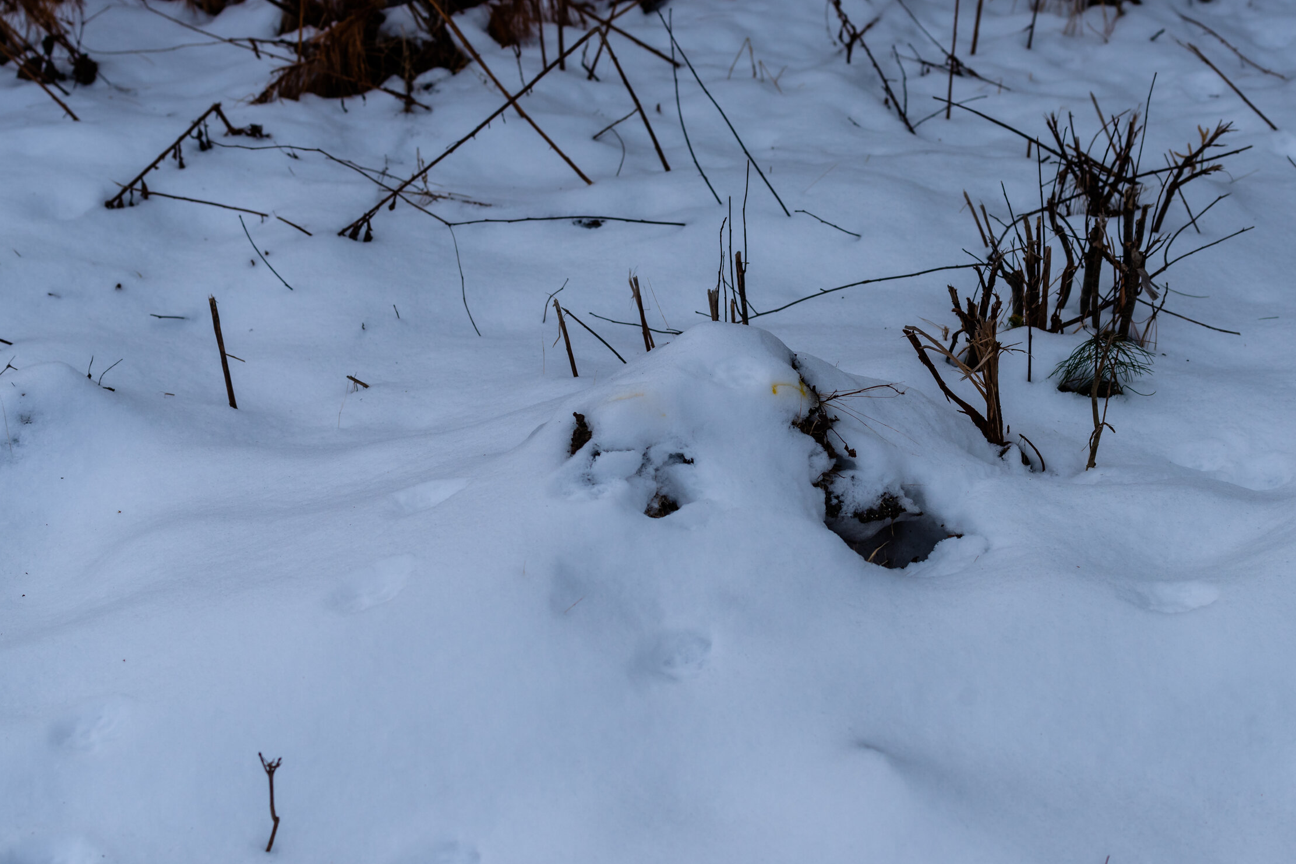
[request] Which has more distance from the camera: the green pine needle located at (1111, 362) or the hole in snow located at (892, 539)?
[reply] the green pine needle
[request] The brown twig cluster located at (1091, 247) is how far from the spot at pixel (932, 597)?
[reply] around 0.69m
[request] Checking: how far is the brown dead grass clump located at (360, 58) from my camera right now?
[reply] around 2.43m
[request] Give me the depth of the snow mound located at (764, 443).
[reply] around 1.30m
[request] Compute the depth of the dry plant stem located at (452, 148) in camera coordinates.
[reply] around 1.92m
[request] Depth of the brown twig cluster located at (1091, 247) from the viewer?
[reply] around 1.63m
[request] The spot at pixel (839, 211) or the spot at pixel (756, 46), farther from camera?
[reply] the spot at pixel (756, 46)
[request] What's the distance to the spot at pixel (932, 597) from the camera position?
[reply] around 1.22m
